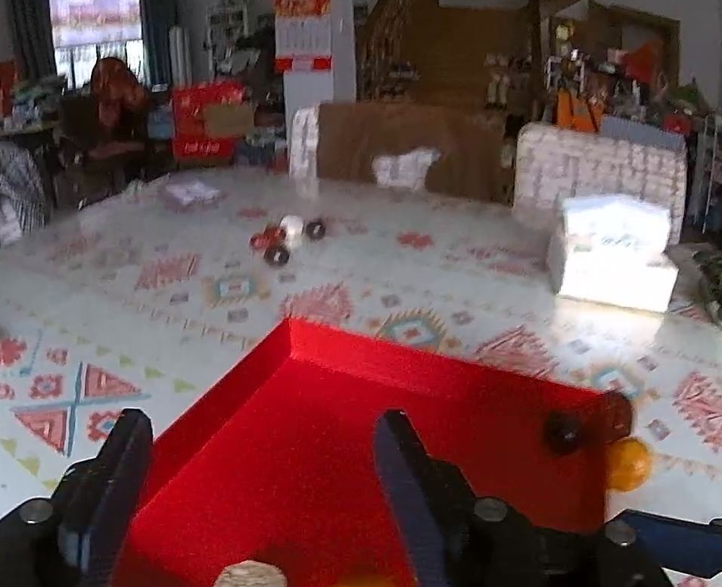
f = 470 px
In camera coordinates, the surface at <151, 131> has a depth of 3.35 metres.
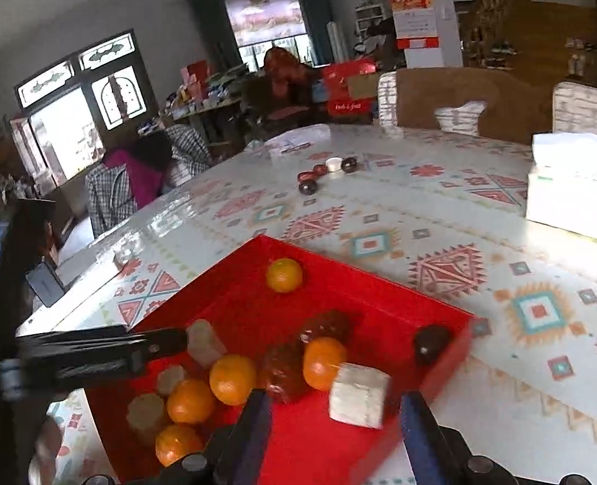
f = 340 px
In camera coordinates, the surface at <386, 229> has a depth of 0.38 metres.
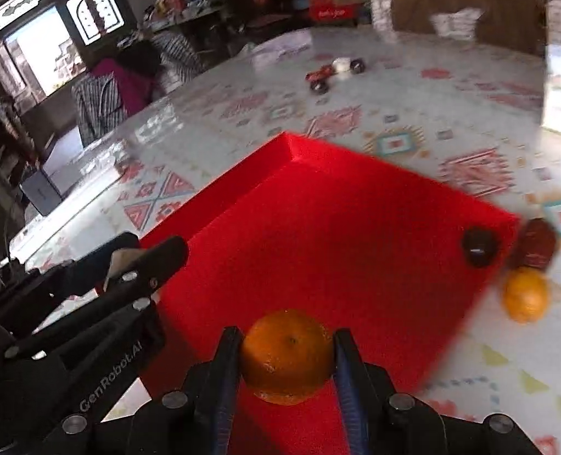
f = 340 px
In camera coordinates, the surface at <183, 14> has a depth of 3.39 metres.
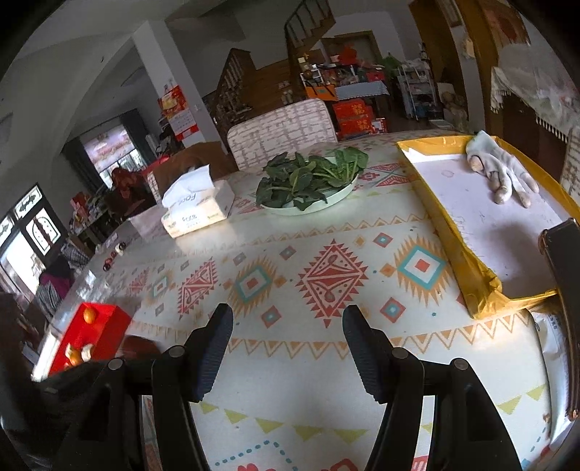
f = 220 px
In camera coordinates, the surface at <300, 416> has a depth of 0.13 metres.
